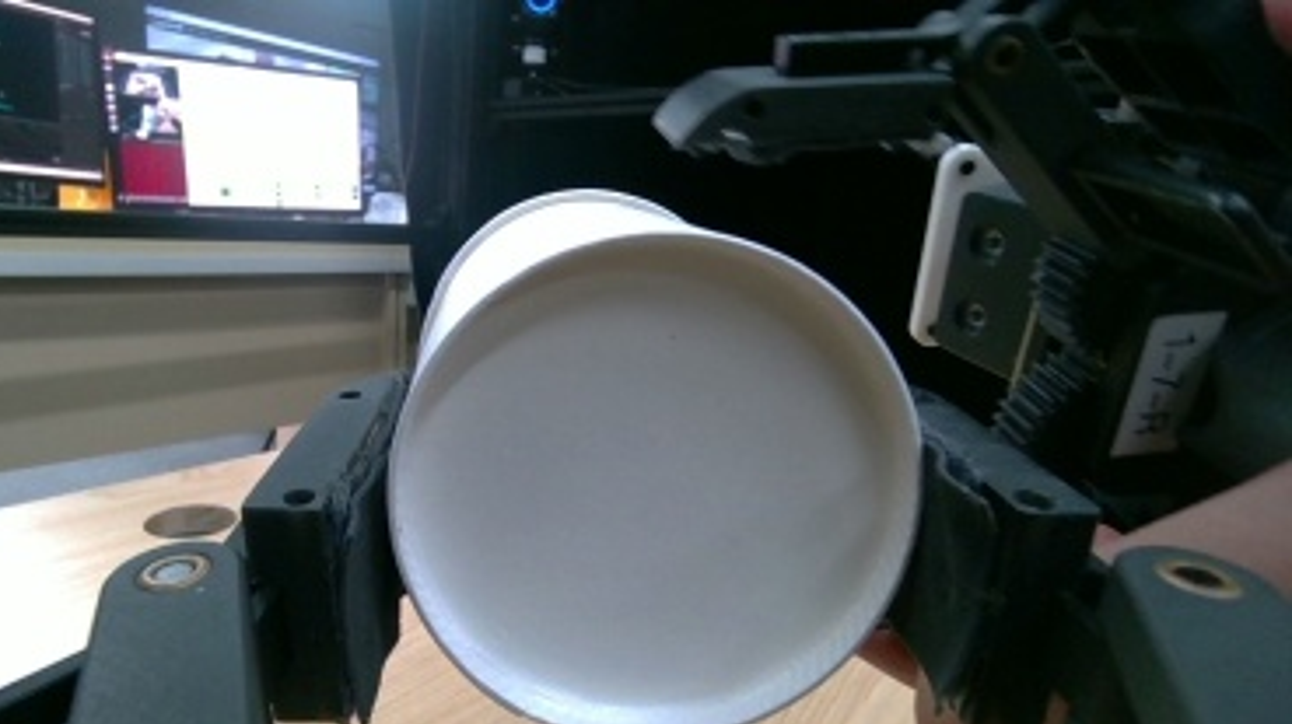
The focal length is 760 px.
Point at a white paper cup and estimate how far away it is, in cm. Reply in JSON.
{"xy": [656, 466], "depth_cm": 8.6}
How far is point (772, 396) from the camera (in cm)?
8.6
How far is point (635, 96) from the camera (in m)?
1.249
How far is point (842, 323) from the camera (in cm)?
8.3
